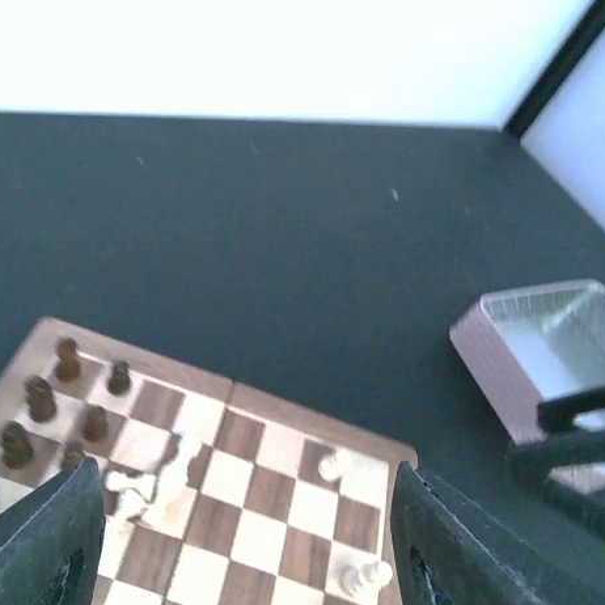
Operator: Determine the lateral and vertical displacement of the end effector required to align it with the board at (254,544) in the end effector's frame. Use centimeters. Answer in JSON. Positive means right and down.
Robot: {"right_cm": 0.2, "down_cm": 18.1}
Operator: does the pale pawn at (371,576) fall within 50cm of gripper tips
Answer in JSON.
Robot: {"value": true}
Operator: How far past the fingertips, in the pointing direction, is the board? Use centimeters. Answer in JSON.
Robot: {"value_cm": 14.4}
